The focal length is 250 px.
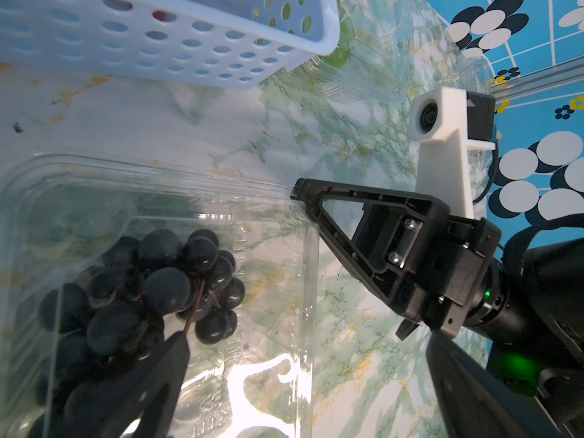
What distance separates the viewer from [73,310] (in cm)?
10.9

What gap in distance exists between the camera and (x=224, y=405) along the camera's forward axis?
18.5 cm

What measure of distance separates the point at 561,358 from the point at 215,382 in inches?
9.09

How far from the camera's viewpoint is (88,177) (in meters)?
0.136

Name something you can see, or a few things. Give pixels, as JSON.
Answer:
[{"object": "clear container", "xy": [304, 265]}]

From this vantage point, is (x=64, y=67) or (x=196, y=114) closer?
(x=64, y=67)

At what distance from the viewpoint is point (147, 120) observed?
152mm

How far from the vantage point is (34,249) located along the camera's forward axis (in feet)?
0.412

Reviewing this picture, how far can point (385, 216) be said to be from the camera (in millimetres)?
155

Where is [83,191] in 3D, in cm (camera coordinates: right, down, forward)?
(-11.1, -1.4, 13.6)

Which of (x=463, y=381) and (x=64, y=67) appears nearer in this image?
(x=463, y=381)

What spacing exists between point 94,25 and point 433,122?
0.612ft

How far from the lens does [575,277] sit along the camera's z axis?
0.434 ft

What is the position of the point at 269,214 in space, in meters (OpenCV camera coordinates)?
(-0.018, -0.004, 0.207)

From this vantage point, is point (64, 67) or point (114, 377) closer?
point (114, 377)

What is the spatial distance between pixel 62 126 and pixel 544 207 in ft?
2.853

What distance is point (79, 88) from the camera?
13.3cm

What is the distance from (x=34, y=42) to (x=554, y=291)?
0.934ft
